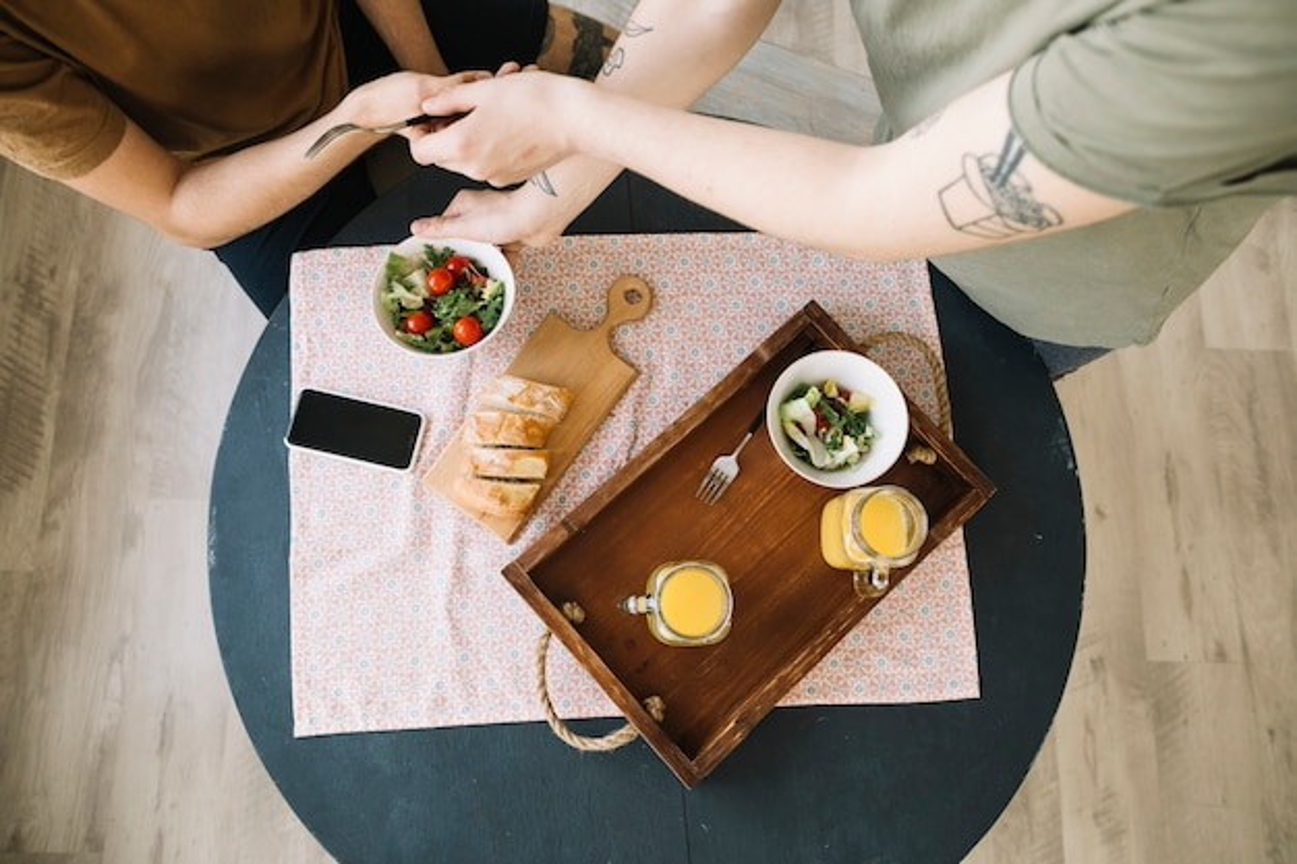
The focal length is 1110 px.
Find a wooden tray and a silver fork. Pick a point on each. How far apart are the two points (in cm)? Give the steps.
Wooden tray: pixel (732, 539), depth ≈ 111.1 cm
Silver fork: pixel (363, 129), depth ≈ 113.5 cm
Difference across the image ≈ 56.2 cm
Depth difference = 113.5 - 111.1 = 2.4 cm
Total distance = sqrt(difference across the image^2 + depth difference^2) = sqrt(56.2^2 + 2.4^2) = 56.3 cm
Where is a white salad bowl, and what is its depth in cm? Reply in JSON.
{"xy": [856, 384], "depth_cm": 108.9}
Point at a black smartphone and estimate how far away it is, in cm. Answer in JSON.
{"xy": [355, 429], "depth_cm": 111.7}
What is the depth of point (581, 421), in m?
1.130
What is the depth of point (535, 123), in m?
1.041
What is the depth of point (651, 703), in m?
1.046
